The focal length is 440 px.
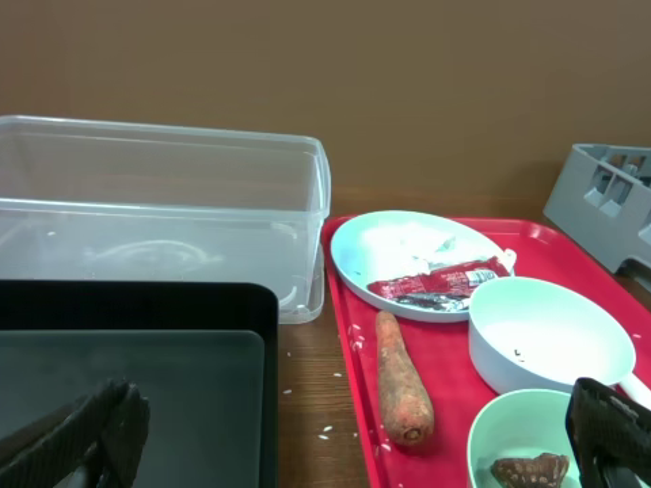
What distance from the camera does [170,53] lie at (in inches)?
20.75

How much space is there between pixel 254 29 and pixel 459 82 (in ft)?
0.871

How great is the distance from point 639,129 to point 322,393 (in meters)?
0.629

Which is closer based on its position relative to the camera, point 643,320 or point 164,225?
point 164,225

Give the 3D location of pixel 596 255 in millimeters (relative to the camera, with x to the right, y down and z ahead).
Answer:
(325, 14, 503)

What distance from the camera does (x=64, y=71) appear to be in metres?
0.529

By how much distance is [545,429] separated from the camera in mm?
253

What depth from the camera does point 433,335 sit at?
366 mm

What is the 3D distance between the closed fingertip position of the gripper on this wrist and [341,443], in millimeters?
205

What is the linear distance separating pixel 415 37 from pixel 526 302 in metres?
0.358

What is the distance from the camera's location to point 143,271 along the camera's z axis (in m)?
0.340

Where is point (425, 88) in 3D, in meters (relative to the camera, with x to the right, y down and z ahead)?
(0.131, -0.203, 0.568)

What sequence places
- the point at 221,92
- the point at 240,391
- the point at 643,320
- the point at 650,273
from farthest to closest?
the point at 221,92
the point at 650,273
the point at 643,320
the point at 240,391

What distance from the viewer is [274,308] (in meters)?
0.333

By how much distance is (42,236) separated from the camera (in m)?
0.316

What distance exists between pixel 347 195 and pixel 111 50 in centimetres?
32.7

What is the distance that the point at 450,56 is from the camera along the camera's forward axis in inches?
21.64

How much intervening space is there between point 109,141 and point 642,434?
49.1 cm

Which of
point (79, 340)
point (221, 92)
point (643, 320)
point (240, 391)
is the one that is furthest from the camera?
point (221, 92)

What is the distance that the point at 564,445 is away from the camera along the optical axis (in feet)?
0.807

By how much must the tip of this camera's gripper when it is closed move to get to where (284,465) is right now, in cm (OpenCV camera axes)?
(-3.0, 9.9, 16.9)

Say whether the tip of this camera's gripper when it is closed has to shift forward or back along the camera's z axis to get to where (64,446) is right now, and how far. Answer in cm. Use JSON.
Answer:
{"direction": "back", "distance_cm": 2.2}

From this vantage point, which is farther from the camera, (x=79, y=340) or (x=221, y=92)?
(x=221, y=92)

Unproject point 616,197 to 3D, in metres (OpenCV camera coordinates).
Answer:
(0.338, -0.054, 0.485)

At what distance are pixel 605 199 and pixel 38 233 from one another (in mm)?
563

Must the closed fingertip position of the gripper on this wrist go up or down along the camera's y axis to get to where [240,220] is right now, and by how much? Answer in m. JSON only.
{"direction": "up", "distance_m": 0.051}

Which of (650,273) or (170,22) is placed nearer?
(650,273)
